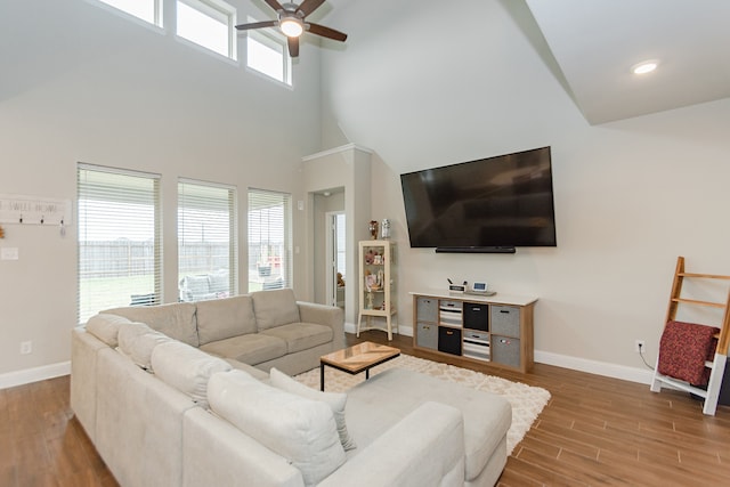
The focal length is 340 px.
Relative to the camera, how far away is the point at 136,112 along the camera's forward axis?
4164mm

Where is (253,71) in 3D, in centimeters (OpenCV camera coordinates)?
(-173, -268, 536)

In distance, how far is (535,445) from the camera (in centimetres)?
235

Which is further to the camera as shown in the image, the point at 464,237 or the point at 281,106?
the point at 281,106

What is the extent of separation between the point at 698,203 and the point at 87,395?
514cm

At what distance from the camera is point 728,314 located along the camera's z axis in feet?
9.09

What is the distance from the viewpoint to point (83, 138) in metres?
3.80

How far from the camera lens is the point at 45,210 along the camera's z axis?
3.55 m

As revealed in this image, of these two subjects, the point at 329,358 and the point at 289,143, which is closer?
the point at 329,358

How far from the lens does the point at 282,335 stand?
11.5 ft

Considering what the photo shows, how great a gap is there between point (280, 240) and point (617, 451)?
489 centimetres

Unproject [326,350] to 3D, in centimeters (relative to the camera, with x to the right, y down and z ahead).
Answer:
(-42, 118, 379)

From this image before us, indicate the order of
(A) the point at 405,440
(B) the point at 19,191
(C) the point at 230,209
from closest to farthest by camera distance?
(A) the point at 405,440 < (B) the point at 19,191 < (C) the point at 230,209

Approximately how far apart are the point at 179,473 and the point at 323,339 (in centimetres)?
239

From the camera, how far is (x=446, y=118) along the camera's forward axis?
4.68m

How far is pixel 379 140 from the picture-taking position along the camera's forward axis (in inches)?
214

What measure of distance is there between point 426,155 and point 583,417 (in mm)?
3520

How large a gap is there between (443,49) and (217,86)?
319 cm

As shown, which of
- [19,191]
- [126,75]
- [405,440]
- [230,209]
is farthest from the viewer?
[230,209]

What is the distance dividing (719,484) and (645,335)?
1.65 meters

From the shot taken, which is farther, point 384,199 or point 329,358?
point 384,199

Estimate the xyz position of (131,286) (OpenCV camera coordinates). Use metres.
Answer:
(-2.85, 0.53, 4.21)

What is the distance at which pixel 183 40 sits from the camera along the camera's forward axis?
4.57m
